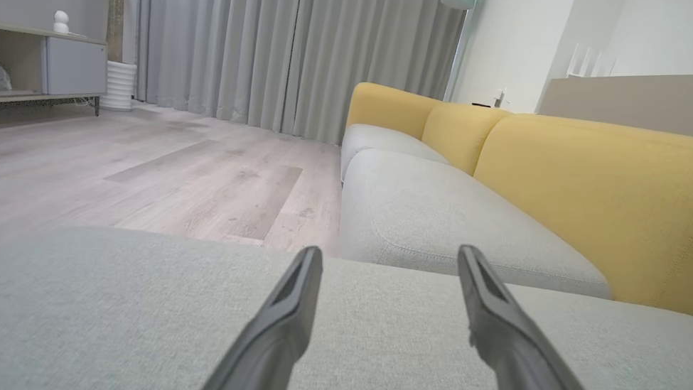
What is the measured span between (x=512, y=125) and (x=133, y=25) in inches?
137.44

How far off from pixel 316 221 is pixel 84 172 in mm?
979

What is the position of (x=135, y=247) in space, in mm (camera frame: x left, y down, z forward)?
(227, 58, 394)

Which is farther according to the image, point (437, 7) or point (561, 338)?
point (437, 7)

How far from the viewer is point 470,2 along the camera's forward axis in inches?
112.54

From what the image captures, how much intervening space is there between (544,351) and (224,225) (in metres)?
1.368

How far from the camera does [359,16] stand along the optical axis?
3.404m

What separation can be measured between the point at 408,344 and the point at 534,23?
2298 mm

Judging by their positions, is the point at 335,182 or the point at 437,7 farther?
the point at 437,7

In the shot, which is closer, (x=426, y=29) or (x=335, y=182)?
(x=335, y=182)

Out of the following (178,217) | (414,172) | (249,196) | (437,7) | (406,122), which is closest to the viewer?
(414,172)

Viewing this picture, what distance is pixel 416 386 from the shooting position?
24.1 centimetres

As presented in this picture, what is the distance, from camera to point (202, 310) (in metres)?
0.292

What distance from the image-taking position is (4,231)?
100.9 cm

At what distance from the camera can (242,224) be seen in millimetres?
1368

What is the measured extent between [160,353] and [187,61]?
148.56 inches

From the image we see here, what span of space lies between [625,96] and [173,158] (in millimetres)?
2139

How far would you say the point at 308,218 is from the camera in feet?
5.176

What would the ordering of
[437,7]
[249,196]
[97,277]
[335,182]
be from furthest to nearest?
[437,7] > [335,182] > [249,196] > [97,277]

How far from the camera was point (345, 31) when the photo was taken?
343.4cm

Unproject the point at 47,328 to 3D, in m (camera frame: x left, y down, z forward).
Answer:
(0.210, 0.094, 0.251)

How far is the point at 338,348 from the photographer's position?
269mm

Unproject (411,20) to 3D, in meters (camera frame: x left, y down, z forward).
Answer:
(-0.628, -1.666, 3.409)
